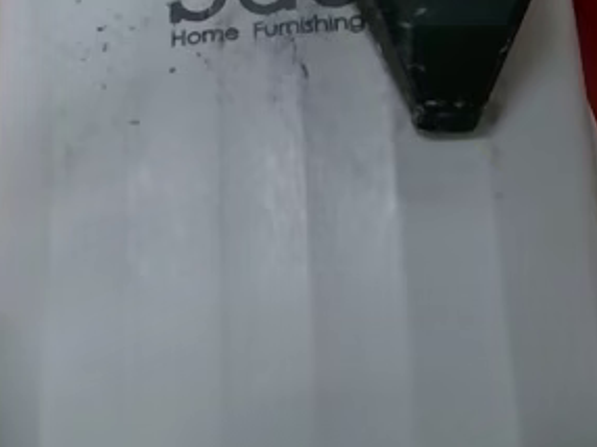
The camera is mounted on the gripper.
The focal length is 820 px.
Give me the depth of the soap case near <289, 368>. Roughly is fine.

7 cm

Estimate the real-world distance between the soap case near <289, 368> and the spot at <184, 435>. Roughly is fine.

1 cm

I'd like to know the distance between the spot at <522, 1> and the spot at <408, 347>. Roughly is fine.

3 cm

